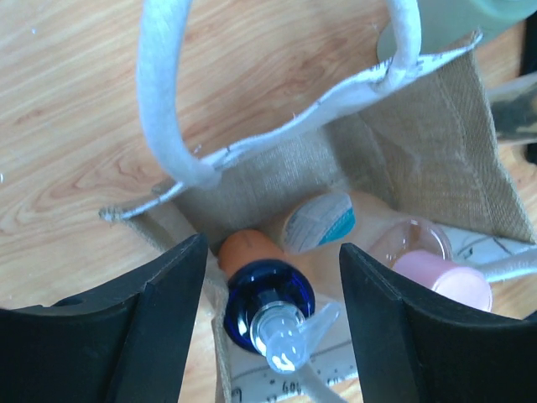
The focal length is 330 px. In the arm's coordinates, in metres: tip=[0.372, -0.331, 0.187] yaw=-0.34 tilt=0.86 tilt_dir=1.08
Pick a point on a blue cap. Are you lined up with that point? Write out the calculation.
Blue cap: pixel (266, 301)
Where the gripper would land if lowered vertically: (243, 219)
Error right in the picture: about 0.002 m
Error up in the picture: about -0.032 m
Picture right, in the arm's axes = (cos(yaw), sin(yaw)) = (cos(-0.34), sin(-0.34)) = (0.943, -0.333)
Picture up, in the arm's axes = (-sin(yaw), cos(yaw)) = (0.333, 0.943)
Move = error right * picture right + error up * picture up = 0.002 * (0.943, -0.333) + (-0.032) * (0.333, 0.943) = (-0.009, -0.031) m
New position = tip + move = (0.372, -0.331) + (-0.009, -0.031) = (0.363, -0.362) m
Distance to move = sqrt((-0.009)^2 + (-0.031)^2) = 0.032 m
Lined up (within 0.02 m)? 0.032 >= 0.02, so no
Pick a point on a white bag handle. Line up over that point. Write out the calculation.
White bag handle: pixel (164, 126)
Where the gripper would land if lowered vertically: (243, 219)
Error right in the picture: about -0.040 m
Error up in the picture: about 0.040 m
Picture right, in the arm's axes = (cos(yaw), sin(yaw)) = (cos(-0.34), sin(-0.34)) = (0.943, -0.333)
Picture up, in the arm's axes = (-sin(yaw), cos(yaw)) = (0.333, 0.943)
Move = error right * picture right + error up * picture up = -0.040 * (0.943, -0.333) + 0.040 * (0.333, 0.943) = (-0.024, 0.051) m
New position = tip + move = (0.372, -0.331) + (-0.024, 0.051) = (0.348, -0.280) m
Distance to move = sqrt((-0.024)^2 + 0.051^2) = 0.056 m
Lined up to begin with (within 0.02 m)? 0.056 >= 0.02, so no
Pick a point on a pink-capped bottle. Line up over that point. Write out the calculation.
Pink-capped bottle: pixel (442, 278)
Where the gripper would land if lowered vertically: (243, 219)
Error right in the picture: about 0.063 m
Error up in the picture: about -0.008 m
Picture right, in the arm's axes = (cos(yaw), sin(yaw)) = (cos(-0.34), sin(-0.34)) = (0.943, -0.333)
Picture up, in the arm's axes = (-sin(yaw), cos(yaw)) = (0.333, 0.943)
Move = error right * picture right + error up * picture up = 0.063 * (0.943, -0.333) + (-0.008) * (0.333, 0.943) = (0.057, -0.029) m
New position = tip + move = (0.372, -0.331) + (0.057, -0.029) = (0.429, -0.360) m
Distance to move = sqrt(0.057^2 + (-0.029)^2) = 0.064 m
Lined up to begin with (within 0.02 m)? 0.064 >= 0.02, so no
